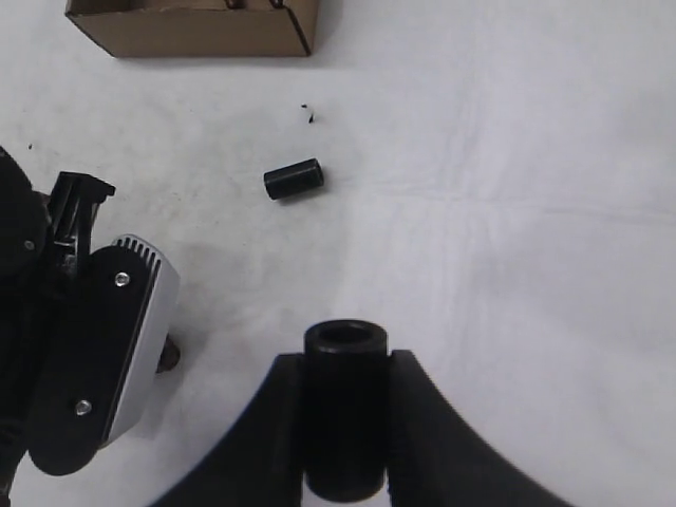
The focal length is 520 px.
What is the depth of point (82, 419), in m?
0.18
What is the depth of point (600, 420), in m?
0.27
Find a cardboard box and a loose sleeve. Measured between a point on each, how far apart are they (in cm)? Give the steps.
Cardboard box: pixel (194, 25), depth ≈ 32.4 cm
Loose sleeve: pixel (294, 176), depth ≈ 31.1 cm
Offset across the image ≈ 11.4 cm
Depth offset = 32.4 − 31.1 = 1.3 cm
Straight-line distance = √(offset across the image² + depth offset²) = √(11.4² + 1.3²) = 11.5 cm
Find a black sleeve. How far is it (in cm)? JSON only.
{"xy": [345, 421], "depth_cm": 10.1}
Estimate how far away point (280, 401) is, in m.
0.09
